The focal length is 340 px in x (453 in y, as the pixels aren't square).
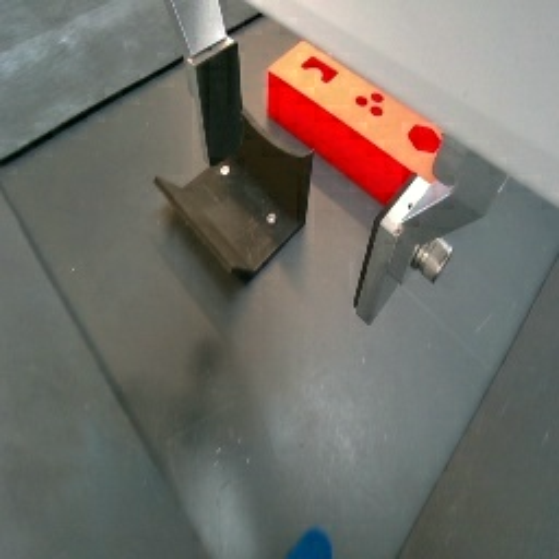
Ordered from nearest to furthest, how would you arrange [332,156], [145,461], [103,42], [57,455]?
[57,455], [145,461], [332,156], [103,42]

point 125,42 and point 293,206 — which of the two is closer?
point 293,206

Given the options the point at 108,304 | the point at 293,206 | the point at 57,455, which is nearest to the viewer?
the point at 57,455

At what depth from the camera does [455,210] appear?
94mm

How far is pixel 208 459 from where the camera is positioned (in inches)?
10.54

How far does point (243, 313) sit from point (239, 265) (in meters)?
0.035

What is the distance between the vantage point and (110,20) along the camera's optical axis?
17.67 inches

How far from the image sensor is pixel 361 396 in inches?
11.53

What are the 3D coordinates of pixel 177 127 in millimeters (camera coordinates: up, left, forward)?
(147, 123, 439)

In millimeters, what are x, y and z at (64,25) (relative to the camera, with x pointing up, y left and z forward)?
(239, 261, 423)

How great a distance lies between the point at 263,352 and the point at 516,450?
0.199 meters

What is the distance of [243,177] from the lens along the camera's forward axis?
39.2cm

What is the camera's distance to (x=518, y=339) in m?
0.307

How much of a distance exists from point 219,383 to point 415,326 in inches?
7.39

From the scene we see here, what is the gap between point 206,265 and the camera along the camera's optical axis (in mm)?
348

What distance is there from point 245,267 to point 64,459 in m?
0.181

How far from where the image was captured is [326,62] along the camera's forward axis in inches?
16.60

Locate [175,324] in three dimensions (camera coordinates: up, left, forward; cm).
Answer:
(-3.1, 9.1, 31.8)

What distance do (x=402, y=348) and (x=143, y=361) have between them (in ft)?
0.772

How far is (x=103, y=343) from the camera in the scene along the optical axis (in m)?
0.308

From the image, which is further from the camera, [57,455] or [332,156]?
[332,156]

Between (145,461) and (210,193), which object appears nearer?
(145,461)

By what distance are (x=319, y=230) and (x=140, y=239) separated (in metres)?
0.191
